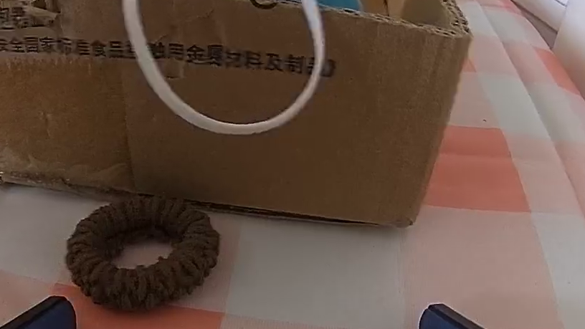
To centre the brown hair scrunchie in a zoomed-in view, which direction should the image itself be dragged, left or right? Right
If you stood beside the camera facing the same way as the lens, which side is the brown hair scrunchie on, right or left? Left
